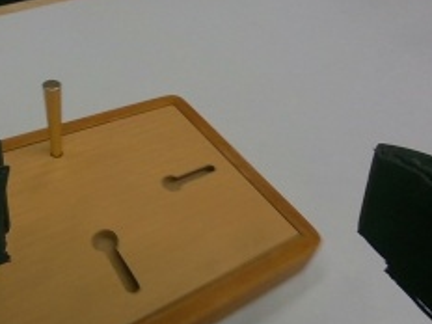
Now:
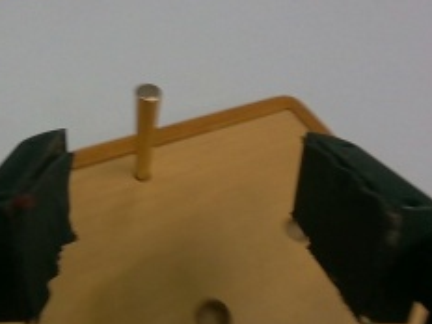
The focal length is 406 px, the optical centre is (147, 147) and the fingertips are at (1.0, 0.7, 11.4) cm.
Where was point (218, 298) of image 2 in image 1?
[110, 229]
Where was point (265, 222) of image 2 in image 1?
[147, 180]
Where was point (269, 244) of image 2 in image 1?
[149, 194]
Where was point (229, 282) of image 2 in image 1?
[119, 218]
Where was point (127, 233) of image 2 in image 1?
[43, 192]
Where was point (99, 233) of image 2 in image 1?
[22, 193]
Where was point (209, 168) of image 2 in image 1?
[108, 147]
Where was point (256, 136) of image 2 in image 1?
[146, 124]
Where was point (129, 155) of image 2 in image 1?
[47, 140]
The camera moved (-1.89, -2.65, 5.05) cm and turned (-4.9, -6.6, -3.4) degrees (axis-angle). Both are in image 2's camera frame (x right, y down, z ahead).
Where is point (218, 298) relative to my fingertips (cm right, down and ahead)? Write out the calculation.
Same point in image 1: (110, 229)
Lens distortion: small
Without the rotation = (110, 229) rotated by (4.9, 6.6, 3.4) degrees = (153, 192)
Disparity in y = 192 - 298 = -106 px
Pixels from centre = 192 - 147 = 45 px
Depth = (focal length * move down - pixels from centre * move ahead) / disparity = (406 * (-2.65) - 45 * 5.05) / (-106) = (-1075.9 - 227.25) / (-106) = -1303.15 / (-106) = 12.3 cm
Right of the camera = (x - centre x) * depth / focal length = (218 - 147) * 12.3 / 406 = 2.2 cm
Down from the camera = (y - centre y) * depth / focal length = (298 - 147) * 12.3 / 406 = 4.6 cm
From the fingertips = (right, down, depth) - fingertips = (2.2, 4.6, 12.3) - (1.0, 0.7, 11.4) = (1.2, 3.9, 0.9) cm
If I closed now, would that point be between the fingertips? no
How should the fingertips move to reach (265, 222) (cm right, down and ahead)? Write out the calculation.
Same point in image 1: (147, 180)
Lens distortion: small
Without the rotation = (147, 180) rotated by (4.9, 6.6, 3.4) degrees = (193, 147)
Disparity in y = 147 - 222 = -75 px
Pixels from centre = 147 - 147 = 0 px
Depth = (focal length * move down - pixels from centre * move ahead) / disparity = (406 * (-2.65) - 0 * 5.05) / (-75) = (-1075.9 - 0) / (-75) = -1075.9 / (-75) = 14.3 cm
Right of the camera = (x - centre x) * depth / focal length = (265 - 147) * 14.3 / 406 = 4.2 cm
Down from the camera = (y - centre y) * depth / focal length = (222 - 147) * 14.3 / 406 = 2.6 cm
From the fingertips = (right, down, depth) - fingertips = (4.2, 2.6, 14.3) - (1.0, 0.7, 11.4) = (3.2, 1.9, 2.9) cm
If I closed now, would that point be between the fingertips? no
